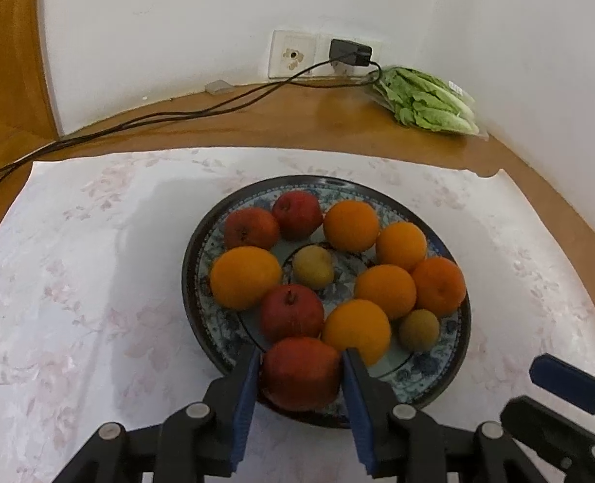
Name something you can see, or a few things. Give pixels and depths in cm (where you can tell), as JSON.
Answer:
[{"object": "floral white cloth", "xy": [67, 335], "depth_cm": 12.7}, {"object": "blue patterned plate", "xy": [193, 257], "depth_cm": 15.8}, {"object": "red apple", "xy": [300, 376], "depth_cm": 10.0}, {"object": "black cable", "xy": [116, 128]}, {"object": "socket", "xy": [293, 55], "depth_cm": 43.7}]

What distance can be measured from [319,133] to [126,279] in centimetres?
27.0

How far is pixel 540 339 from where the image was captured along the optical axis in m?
0.177

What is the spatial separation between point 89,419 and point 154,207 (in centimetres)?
15.5

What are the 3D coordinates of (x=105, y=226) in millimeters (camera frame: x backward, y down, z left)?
(-187, -15, 140)

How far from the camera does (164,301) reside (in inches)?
6.10

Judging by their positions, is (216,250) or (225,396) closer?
(225,396)

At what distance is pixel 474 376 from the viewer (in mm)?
152

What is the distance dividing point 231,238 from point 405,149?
0.936 feet

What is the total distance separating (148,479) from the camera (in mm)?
90

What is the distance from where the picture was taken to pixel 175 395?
121mm

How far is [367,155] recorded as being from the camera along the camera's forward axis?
0.323 metres

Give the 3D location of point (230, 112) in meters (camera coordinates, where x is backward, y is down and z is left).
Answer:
(-0.351, -0.168, 0.085)

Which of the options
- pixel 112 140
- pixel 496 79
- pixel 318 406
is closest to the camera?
pixel 318 406

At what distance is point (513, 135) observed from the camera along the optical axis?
503mm

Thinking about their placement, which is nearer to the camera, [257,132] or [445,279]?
[445,279]

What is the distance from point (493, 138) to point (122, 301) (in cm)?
70.5

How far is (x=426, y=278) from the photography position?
0.514 feet
